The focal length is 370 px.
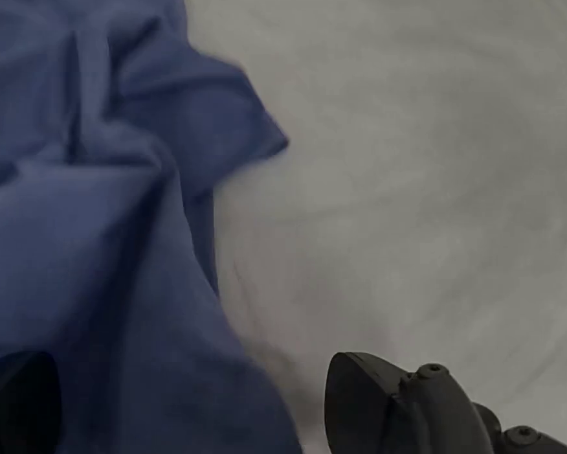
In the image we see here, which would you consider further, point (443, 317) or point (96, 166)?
point (443, 317)

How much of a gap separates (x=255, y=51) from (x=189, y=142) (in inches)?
2.78

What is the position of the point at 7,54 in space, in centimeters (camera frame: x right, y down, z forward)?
(-13.3, -8.6, 13.1)

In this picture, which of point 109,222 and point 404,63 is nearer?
point 109,222

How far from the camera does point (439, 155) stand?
0.565 feet

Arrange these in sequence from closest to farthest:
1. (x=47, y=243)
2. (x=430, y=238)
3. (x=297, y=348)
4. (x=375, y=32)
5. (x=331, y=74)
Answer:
(x=47, y=243) < (x=297, y=348) < (x=430, y=238) < (x=331, y=74) < (x=375, y=32)

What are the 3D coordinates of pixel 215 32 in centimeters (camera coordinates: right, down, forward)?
(-3.3, -10.5, 17.9)

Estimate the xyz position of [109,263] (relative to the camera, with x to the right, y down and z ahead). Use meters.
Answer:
(-0.049, 0.011, 0.096)

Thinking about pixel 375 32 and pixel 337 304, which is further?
pixel 375 32

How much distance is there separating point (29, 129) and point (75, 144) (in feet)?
0.11

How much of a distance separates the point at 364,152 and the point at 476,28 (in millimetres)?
175

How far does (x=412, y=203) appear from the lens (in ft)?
0.52

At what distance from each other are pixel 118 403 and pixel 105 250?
0.142ft

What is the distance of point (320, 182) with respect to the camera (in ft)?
0.50

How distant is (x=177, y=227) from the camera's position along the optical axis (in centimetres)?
10.2

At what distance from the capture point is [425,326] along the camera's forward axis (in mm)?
135

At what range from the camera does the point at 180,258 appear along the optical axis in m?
0.10

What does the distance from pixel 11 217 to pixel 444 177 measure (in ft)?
0.58

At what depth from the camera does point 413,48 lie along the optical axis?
20.5 cm

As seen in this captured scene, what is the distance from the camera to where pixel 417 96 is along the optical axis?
18.6 cm

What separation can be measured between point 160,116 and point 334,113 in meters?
0.08

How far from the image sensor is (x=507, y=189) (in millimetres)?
173

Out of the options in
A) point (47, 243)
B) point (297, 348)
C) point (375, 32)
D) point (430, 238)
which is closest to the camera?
point (47, 243)
